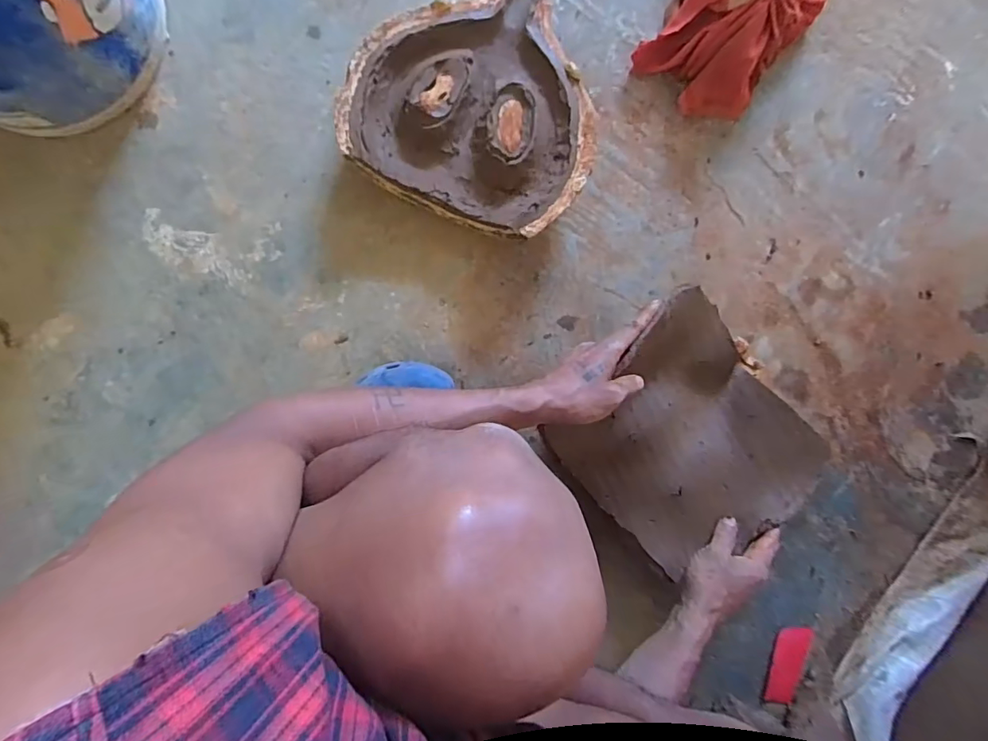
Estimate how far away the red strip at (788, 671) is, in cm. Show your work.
Endpoints: (798, 627), (776, 703)
True size: about 11.1 cm
Size in pixels = sqrt((798 - 776)^2 + (703 - 627)^2) = 79 px
Focal length: about 510 px
Depth = focal length * true size / size in pixels = 510 * 11.1 / 79 = 71.7 cm
